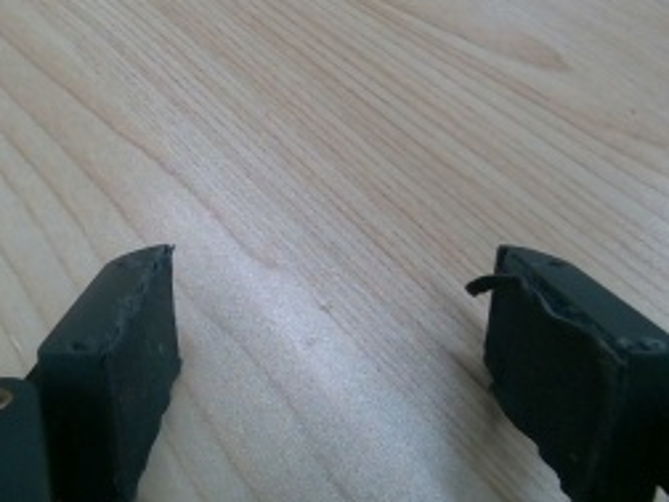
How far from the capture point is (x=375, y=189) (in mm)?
129

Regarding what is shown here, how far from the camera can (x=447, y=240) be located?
0.405 feet

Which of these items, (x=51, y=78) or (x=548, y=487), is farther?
(x=51, y=78)

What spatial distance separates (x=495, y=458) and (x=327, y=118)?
0.272 ft

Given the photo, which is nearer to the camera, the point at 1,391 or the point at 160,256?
the point at 1,391

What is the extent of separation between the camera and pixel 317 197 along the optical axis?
0.417 feet

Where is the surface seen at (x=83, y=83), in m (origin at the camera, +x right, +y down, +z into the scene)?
(-0.063, -0.042, 0.140)

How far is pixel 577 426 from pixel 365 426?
4.0 cm

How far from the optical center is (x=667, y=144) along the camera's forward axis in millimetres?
142

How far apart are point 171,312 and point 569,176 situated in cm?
9.5

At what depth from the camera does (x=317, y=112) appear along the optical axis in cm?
14.0

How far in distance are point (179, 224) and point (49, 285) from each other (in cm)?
2.9

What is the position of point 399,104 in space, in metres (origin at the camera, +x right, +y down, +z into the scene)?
(0.016, -0.036, 0.143)

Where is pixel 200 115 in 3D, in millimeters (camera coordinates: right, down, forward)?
(-32, -33, 137)

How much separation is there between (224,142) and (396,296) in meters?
0.054

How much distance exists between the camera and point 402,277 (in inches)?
4.66

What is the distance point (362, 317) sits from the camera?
4.45 inches

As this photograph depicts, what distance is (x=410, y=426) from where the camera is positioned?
0.103 m

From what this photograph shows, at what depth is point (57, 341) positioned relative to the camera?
0.064 meters

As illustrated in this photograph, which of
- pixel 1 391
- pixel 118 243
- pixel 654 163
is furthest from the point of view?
pixel 654 163

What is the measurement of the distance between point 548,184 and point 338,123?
4.9 centimetres

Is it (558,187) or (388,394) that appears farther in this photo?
(558,187)

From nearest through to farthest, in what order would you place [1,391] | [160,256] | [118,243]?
[1,391], [160,256], [118,243]
